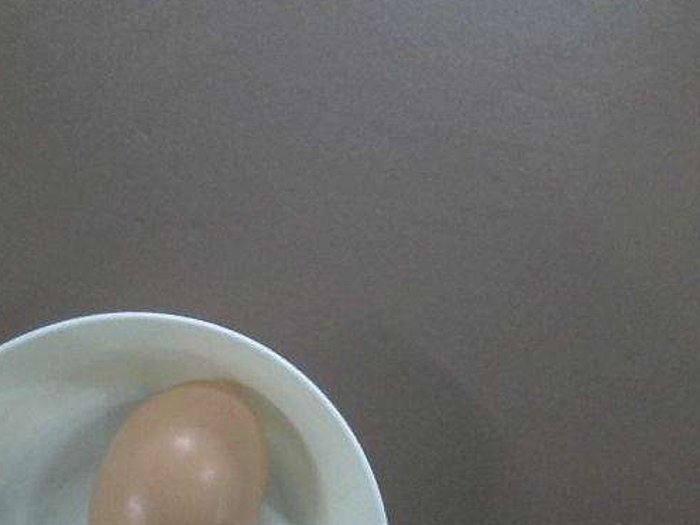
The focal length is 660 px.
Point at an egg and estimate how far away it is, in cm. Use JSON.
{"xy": [179, 490], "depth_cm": 15.4}
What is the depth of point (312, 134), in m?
0.23
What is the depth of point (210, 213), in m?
0.21
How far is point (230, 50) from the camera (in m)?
0.23
